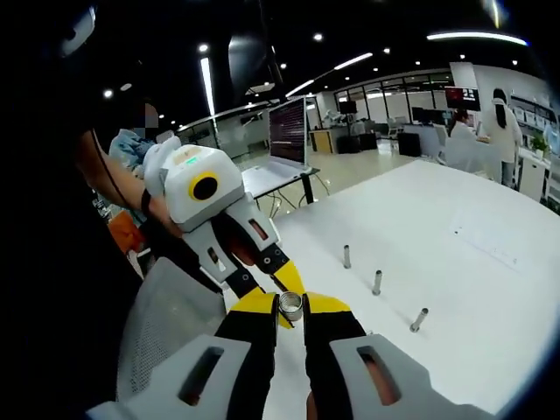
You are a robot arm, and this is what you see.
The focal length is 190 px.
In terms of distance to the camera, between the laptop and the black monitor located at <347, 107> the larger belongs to the black monitor.
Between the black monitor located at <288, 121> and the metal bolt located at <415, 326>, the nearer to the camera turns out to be the metal bolt.
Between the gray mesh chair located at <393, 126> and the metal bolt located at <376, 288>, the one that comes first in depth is the metal bolt.
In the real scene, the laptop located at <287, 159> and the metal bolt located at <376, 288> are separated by 54.3 cm, point to point.
